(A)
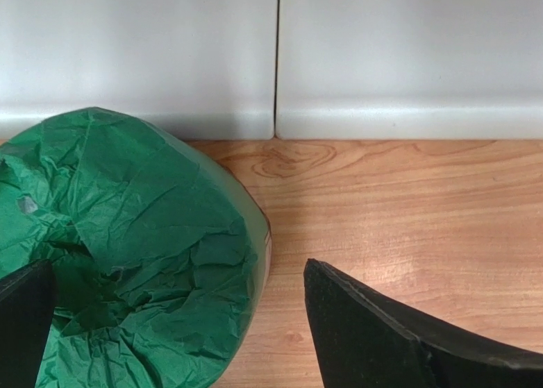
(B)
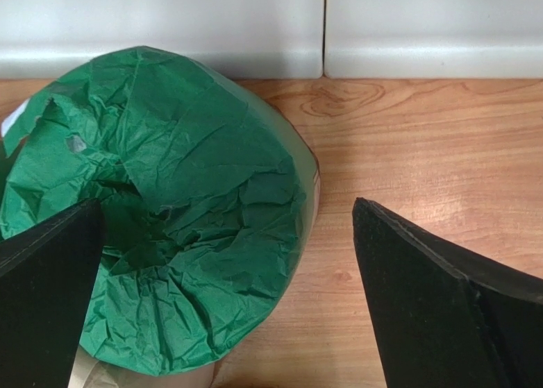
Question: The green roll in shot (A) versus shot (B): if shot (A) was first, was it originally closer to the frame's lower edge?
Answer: yes

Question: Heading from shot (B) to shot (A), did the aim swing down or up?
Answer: up

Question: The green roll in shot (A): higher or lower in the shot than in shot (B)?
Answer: lower

